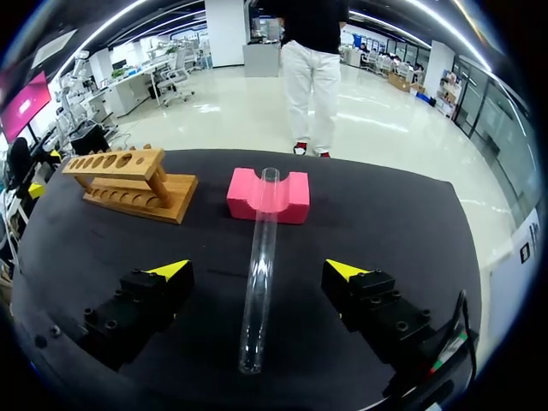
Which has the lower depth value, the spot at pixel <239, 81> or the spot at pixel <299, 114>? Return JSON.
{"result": "spot at pixel <299, 114>"}

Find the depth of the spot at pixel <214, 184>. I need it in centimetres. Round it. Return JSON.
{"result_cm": 23}

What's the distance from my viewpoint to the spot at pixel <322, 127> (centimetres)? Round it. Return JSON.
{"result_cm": 119}

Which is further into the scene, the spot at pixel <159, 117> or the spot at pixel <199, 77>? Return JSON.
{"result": "spot at pixel <199, 77>"}

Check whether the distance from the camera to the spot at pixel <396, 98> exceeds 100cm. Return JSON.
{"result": true}

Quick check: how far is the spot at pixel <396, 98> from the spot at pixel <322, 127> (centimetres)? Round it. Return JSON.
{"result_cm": 365}

